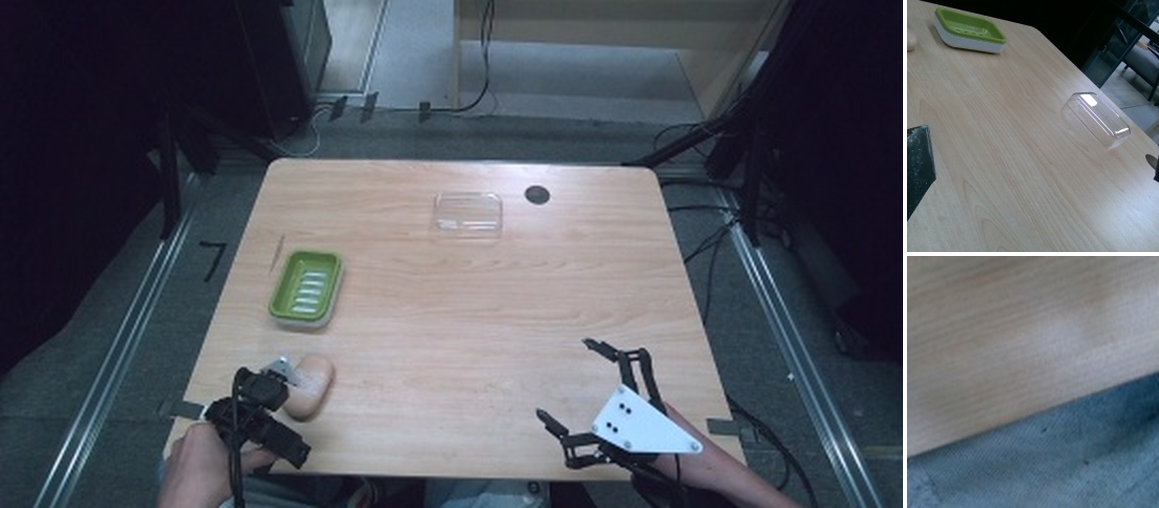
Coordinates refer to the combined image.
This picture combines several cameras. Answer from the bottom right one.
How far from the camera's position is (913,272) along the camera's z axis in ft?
0.342

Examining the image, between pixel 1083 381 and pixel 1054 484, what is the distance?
3.69 inches

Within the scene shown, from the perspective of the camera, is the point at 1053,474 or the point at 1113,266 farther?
the point at 1053,474

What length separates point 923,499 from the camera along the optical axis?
197mm

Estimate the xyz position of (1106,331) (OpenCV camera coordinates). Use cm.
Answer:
(2.0, -1.5, 12.3)

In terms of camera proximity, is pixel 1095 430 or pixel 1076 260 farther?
pixel 1095 430

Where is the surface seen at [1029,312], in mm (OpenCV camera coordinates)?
(-1, -19, 116)

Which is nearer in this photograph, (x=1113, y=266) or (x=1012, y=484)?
(x=1113, y=266)

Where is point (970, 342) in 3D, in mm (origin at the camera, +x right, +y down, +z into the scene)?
(-18, -11, 116)

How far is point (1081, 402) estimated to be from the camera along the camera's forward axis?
0.201 meters

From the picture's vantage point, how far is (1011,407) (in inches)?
5.07

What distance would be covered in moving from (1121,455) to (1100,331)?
10.5 cm

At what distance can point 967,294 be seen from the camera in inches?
4.33

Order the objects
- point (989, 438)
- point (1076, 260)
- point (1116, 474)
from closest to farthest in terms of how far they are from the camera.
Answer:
point (1076, 260), point (989, 438), point (1116, 474)

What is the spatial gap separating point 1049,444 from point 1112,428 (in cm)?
3.1

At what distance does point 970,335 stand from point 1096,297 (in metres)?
0.036

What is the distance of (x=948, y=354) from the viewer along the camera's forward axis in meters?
0.117

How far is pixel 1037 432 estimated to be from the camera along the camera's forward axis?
0.198 m

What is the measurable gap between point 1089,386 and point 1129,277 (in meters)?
0.034

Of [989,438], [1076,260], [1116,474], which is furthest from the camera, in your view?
[1116,474]

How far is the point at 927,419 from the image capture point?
12.5 cm

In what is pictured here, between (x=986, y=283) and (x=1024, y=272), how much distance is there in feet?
0.035

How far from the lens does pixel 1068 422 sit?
0.660 ft
